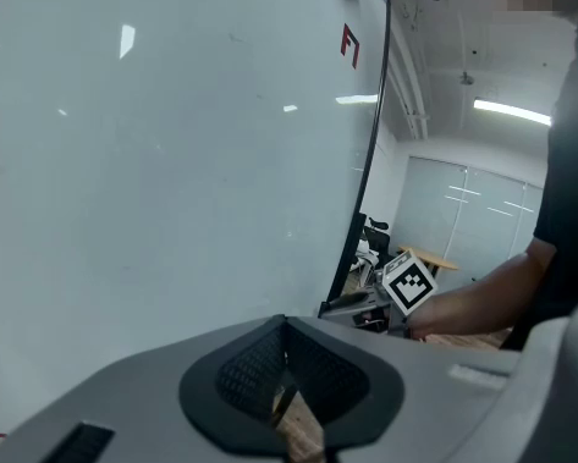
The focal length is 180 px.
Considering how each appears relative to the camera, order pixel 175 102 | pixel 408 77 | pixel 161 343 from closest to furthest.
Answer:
pixel 175 102 < pixel 161 343 < pixel 408 77

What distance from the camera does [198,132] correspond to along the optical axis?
0.355ft

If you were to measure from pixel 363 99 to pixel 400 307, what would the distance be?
336 mm

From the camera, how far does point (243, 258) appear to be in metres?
0.176

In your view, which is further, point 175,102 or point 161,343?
point 161,343

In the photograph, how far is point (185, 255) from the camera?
0.425ft

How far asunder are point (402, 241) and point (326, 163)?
353.0 centimetres

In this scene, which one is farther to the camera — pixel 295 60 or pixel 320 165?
pixel 320 165

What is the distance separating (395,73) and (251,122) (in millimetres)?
2366

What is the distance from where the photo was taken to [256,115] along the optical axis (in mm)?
136

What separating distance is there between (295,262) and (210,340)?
176 millimetres

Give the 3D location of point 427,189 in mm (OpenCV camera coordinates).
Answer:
(2409, -706, 2781)

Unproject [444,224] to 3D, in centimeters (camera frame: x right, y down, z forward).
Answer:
(261.9, -10.8, 262.9)

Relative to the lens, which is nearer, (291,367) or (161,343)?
(291,367)

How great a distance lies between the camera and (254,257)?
0.187 m

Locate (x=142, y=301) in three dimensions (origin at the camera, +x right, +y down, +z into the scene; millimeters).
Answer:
(-109, 53, 111)

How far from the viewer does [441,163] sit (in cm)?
257.4

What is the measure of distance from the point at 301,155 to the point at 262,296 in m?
0.170

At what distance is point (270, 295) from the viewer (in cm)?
22.8

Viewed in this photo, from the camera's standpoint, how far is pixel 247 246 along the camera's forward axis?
0.574 feet

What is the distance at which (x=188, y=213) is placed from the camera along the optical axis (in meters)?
0.122

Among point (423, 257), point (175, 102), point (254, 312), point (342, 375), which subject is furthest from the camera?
point (423, 257)

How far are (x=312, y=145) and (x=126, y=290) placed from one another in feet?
0.732
